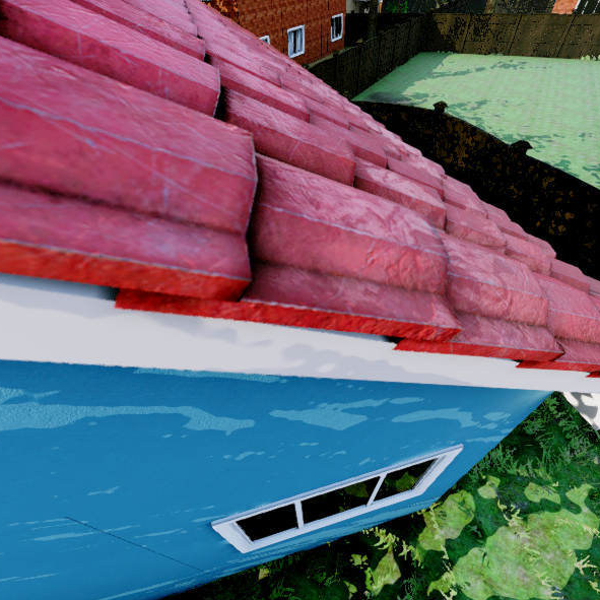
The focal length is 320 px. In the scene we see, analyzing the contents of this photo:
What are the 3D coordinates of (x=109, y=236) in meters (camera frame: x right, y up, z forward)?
(-0.22, 0.07, 0.38)

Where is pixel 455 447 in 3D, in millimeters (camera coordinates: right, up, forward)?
(1232, -1172, 2568)

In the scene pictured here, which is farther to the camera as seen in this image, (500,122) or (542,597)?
(500,122)

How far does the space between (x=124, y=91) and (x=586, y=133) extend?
2000cm

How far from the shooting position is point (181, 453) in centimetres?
140

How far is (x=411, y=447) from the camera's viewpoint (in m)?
2.28

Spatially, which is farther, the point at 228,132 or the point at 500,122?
the point at 500,122

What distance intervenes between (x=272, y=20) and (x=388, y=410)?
23.1 metres

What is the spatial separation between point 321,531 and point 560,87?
26070 mm

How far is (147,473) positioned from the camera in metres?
1.45

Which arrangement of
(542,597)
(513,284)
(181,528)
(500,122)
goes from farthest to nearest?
(500,122) → (542,597) → (181,528) → (513,284)

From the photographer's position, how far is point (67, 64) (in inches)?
17.8

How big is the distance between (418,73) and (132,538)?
28.4 meters

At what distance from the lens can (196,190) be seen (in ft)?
1.52

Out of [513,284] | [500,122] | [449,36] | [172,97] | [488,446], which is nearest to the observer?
[172,97]

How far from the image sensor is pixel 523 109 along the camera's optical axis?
16.9 metres

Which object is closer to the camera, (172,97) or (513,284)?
(172,97)

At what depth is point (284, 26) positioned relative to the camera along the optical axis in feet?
63.5

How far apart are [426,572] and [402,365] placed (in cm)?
512

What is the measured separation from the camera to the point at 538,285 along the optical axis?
1030 millimetres

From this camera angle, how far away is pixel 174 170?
1.47 ft

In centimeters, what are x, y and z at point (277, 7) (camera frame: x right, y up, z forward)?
(-124, 1608, 1834)

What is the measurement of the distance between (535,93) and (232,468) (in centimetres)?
2493
